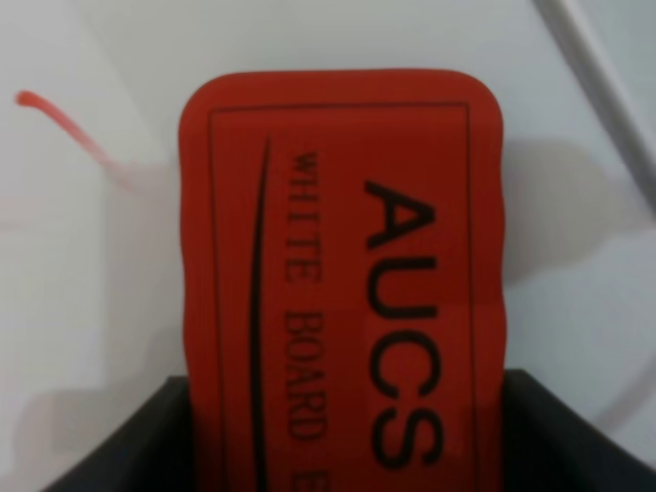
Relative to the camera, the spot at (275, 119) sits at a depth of 9.9cm.
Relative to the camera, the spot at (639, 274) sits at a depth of 13.8cm.
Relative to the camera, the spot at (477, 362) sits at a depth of 10.2cm.
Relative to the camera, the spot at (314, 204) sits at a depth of 9.9cm.
